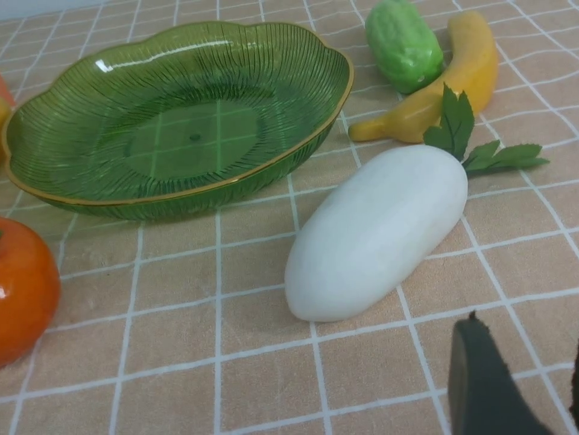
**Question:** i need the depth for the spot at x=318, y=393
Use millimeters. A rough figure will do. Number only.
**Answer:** 250

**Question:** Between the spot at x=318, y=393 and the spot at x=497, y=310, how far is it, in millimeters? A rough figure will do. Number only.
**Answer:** 98

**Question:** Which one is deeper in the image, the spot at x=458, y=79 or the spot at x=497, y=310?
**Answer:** spot at x=458, y=79

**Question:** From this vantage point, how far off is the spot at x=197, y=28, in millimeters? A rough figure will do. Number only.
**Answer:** 490

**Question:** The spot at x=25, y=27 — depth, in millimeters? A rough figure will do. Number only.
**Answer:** 711

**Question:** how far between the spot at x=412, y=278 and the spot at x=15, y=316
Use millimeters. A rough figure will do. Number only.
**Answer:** 199

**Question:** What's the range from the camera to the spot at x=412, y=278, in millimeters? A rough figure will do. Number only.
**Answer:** 291

